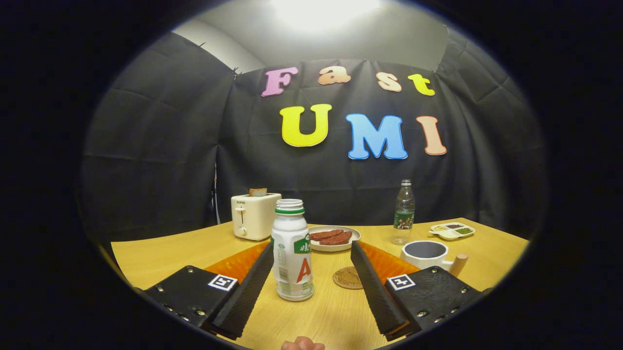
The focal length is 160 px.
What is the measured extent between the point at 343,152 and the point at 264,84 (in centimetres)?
85.5

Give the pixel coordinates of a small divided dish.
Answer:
[451,231]

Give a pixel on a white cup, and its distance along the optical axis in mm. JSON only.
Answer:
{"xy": [426, 255], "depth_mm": 187}

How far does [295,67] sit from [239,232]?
50.26 inches

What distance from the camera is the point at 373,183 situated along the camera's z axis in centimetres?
78.5

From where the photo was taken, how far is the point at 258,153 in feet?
2.845

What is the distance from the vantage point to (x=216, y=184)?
881mm

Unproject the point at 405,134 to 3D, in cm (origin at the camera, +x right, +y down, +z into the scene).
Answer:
(50.1, -29.8, 76.2)

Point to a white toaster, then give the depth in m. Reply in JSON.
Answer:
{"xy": [254, 215], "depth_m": 0.443}

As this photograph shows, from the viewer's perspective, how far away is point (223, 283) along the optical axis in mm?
59

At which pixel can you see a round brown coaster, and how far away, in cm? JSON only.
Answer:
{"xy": [348, 278], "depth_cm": 25.6}

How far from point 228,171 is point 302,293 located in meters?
0.896

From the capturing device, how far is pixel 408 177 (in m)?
0.750

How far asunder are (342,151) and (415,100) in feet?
2.133

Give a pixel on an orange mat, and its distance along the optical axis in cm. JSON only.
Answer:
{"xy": [234, 265], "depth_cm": 8.9}

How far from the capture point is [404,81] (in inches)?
30.14

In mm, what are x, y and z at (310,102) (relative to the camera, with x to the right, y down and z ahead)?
(-38, -561, 878)

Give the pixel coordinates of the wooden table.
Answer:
(161, 257)

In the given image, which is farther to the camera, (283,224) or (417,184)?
(417,184)

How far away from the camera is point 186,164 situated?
2.204 feet

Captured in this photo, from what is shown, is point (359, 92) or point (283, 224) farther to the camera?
point (359, 92)

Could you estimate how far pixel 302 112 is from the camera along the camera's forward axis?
878 mm

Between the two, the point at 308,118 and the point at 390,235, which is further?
the point at 308,118
